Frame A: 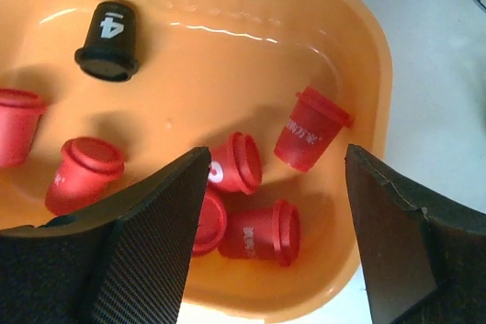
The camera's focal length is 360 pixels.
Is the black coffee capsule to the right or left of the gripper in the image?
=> left
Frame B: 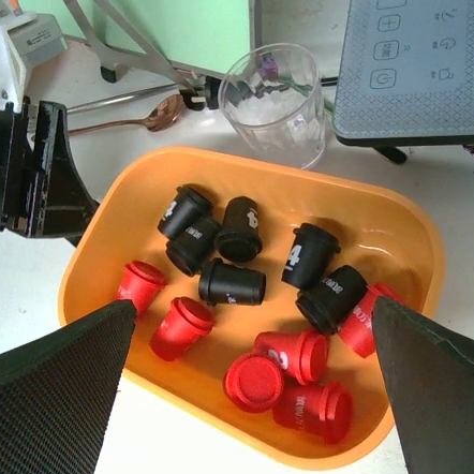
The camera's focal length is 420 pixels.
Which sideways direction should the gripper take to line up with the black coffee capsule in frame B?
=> right
